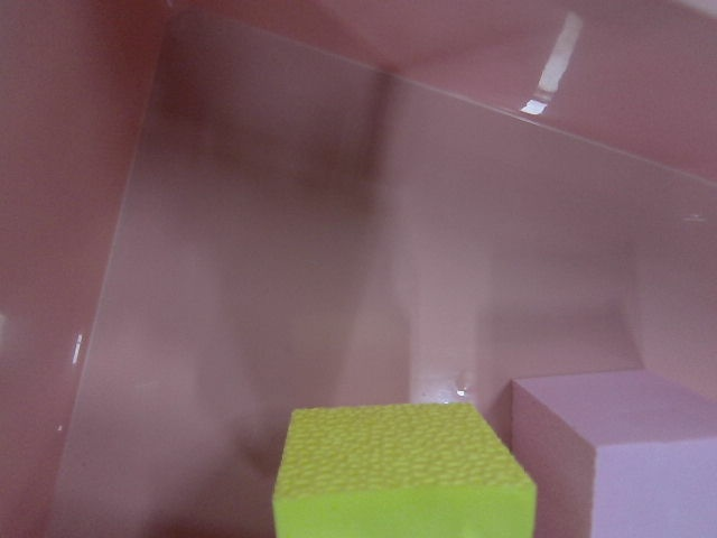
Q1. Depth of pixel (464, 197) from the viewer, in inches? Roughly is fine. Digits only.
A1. 8

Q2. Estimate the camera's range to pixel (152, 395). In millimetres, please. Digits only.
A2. 207

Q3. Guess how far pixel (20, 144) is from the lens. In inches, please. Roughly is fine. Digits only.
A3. 5

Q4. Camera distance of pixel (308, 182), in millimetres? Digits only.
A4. 204

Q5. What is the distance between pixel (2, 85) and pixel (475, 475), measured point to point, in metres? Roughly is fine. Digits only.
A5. 0.14

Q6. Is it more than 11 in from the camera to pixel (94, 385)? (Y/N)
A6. N

